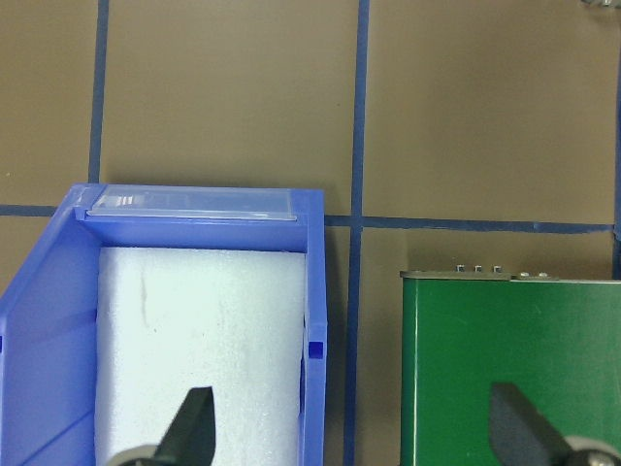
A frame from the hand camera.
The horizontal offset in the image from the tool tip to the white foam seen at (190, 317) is 5 inches to the left.
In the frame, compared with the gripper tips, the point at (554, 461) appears lower.
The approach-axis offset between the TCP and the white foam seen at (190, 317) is 8 inches.
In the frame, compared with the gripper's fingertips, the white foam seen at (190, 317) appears higher.
